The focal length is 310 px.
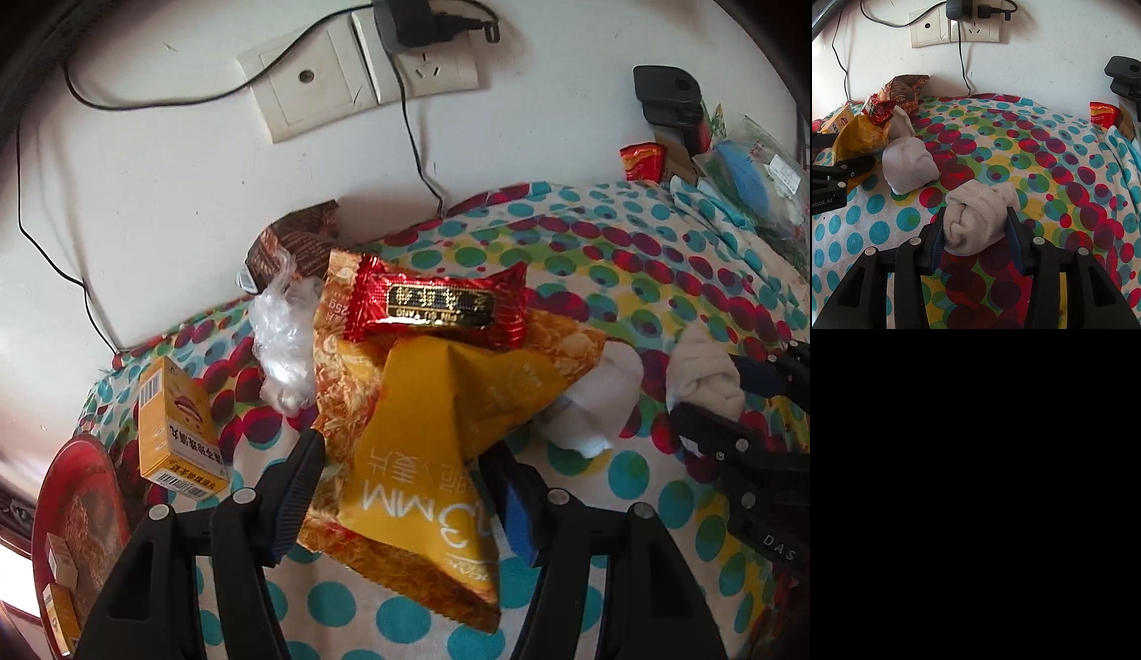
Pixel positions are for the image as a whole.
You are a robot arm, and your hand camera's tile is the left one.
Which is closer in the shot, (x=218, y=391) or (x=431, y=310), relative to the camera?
(x=431, y=310)

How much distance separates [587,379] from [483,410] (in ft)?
0.155

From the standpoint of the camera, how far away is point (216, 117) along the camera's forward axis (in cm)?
15.2

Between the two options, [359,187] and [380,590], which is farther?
[359,187]

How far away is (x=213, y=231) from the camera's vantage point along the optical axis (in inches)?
8.68

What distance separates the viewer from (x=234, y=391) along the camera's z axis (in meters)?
0.200

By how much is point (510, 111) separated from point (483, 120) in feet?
0.098

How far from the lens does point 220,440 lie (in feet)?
0.584

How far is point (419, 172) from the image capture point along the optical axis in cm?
23.3

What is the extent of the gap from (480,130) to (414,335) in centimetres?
22.8

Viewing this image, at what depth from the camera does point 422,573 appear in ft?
0.278

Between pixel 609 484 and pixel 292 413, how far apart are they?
0.173 metres

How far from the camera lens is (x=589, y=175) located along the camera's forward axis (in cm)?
26.1

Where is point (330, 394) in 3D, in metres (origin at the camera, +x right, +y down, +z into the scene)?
(-0.027, 0.017, 0.118)

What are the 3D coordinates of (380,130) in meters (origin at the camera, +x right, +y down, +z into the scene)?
(-0.015, -0.172, 0.199)

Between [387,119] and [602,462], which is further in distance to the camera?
[387,119]

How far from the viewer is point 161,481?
0.124m
